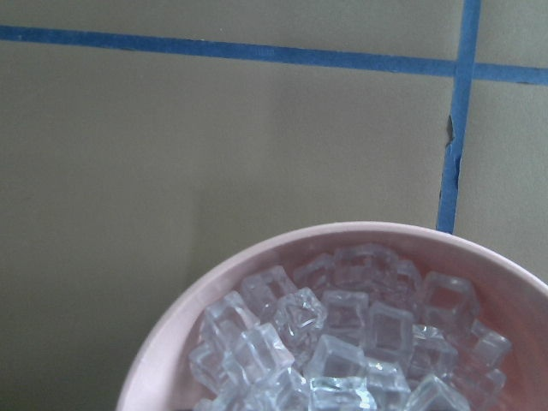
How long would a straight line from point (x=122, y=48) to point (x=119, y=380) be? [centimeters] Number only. 21.8
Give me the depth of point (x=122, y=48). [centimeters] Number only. 26.0
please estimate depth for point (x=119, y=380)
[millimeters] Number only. 258
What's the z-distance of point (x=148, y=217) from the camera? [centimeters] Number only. 25.8
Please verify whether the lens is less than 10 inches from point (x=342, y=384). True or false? true
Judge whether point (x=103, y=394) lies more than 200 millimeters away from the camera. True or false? true
